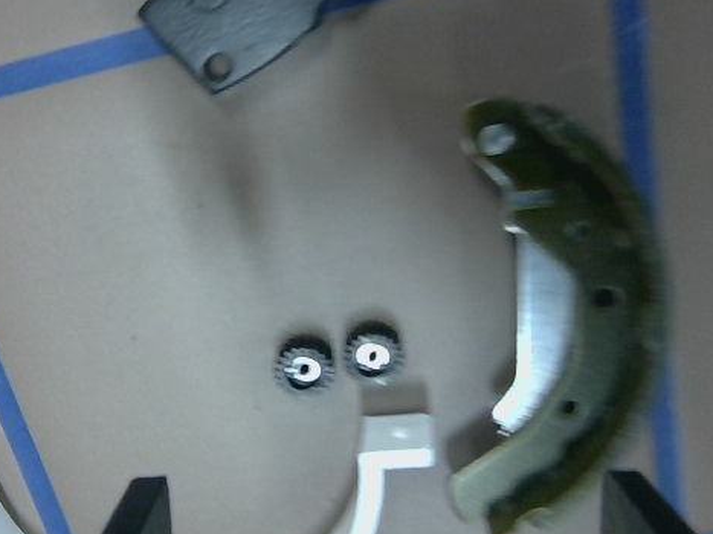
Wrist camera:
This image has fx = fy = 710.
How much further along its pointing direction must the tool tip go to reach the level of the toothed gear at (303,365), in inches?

3.9

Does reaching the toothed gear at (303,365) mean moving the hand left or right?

left

